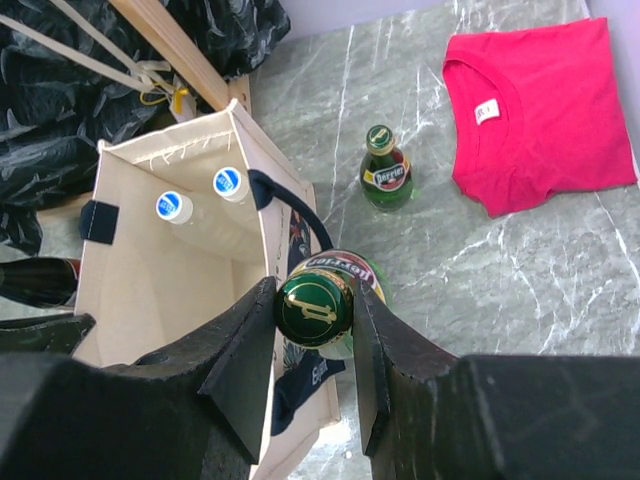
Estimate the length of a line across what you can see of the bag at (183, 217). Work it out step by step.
Real span ≈ 24.2 cm
Edge pixels: (82, 269), (289, 164)
Span in the image = √((289 - 82)² + (269 - 164)²) = 232 px
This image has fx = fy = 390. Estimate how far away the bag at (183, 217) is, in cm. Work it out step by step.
Distance = focal length · real span / span in the image = 390 · 24.2 / 232 = 40.7 cm
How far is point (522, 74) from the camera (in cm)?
54.4
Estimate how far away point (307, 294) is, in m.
0.13
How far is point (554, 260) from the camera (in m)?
0.51
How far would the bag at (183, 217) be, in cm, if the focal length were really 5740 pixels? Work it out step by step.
Distance = focal length · real span / span in the image = 5740 · 24.2 / 232 = 598.7 cm
